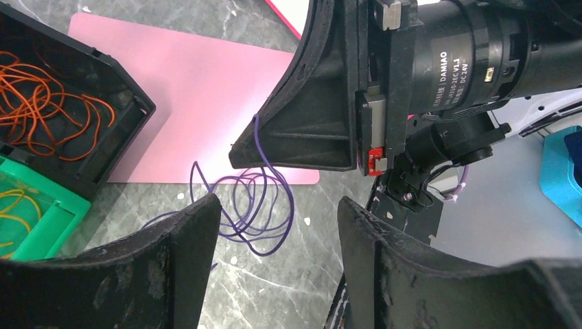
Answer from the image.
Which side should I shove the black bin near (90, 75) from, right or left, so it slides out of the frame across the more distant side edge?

left

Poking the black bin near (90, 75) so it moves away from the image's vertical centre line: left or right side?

right

